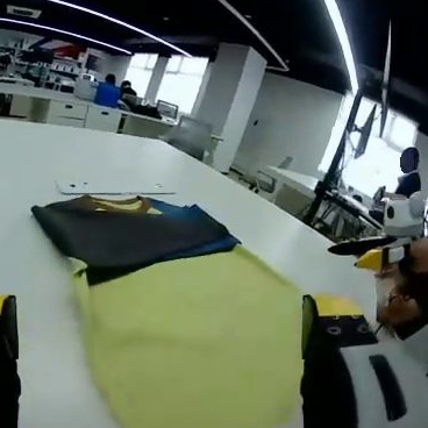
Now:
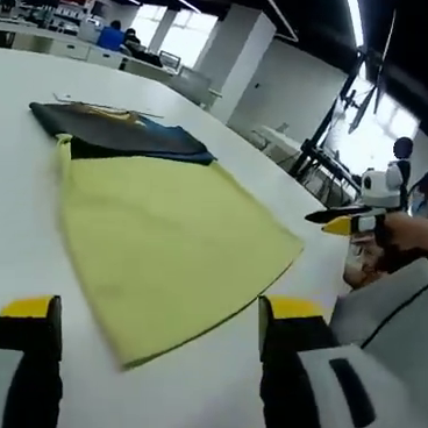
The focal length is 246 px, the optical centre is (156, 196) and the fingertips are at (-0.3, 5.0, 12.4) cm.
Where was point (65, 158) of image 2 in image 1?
[83, 294]
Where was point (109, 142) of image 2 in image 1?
[126, 255]
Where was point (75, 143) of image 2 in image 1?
[90, 271]
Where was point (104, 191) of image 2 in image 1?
[130, 325]
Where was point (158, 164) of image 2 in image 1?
[180, 266]
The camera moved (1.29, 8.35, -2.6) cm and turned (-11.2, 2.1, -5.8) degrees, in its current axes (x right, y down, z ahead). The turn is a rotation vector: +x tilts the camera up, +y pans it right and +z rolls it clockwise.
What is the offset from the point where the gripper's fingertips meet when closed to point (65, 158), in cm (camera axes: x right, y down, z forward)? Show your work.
Same point in image 1: (83, 294)
Lens distortion: too large to triangulate
Estimated depth ≈ 26.0 cm
Right of the camera ≈ -10.2 cm
Down from the camera ≈ -4.2 cm
From the fingertips = (right, down, depth) - fingertips = (-10.2, -4.2, 26.0) - (-0.3, 5.0, 12.4) = (-9.9, -9.2, 13.6) cm
Would closing now pinch that exact spot? no
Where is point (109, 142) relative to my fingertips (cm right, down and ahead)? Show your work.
Same point in image 1: (126, 255)
Lens distortion: small
Without the rotation = (126, 255) rotated by (11.2, -2.1, 5.8) degrees = (114, 202)
Disparity in y = 202 - 142 = 60 px
Pixels from centre = 202 - 196 = 6 px
Depth = (focal length · move down - pixels from centre · move ahead) / disparity = (246 · 8.35 - 6 · (-2.6)) / 60 = (2054.1 - (-15.6)) / 60 = 2069.7 / 60 = 34.5 cm
Right of the camera ≈ -6.8 cm
Down from the camera ≈ -7.8 cm
From the fingertips = (right, down, depth) - fingertips = (-6.8, -7.8, 34.5) - (-0.3, 5.0, 12.4) = (-6.5, -12.8, 22.1) cm
Would closing now pinch that exact spot? no
